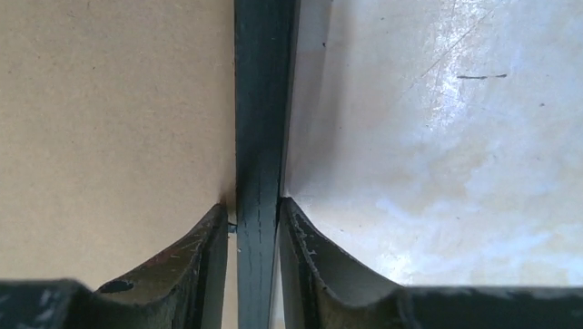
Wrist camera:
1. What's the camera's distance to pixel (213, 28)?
Somewhere near 102 mm.
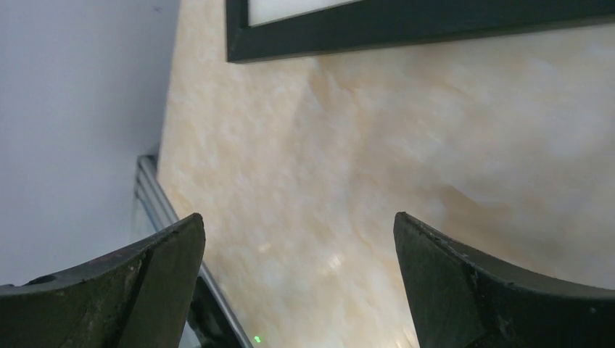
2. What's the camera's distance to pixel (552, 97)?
Somewhere near 106 mm.
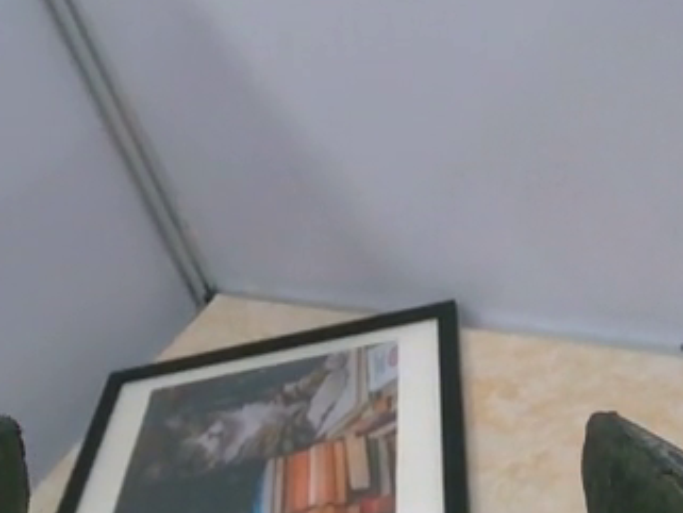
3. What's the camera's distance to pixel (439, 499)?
Somewhere near 827 mm.
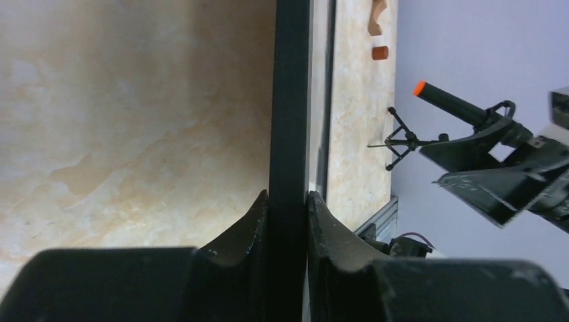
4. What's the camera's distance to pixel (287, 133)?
Somewhere near 126 mm.
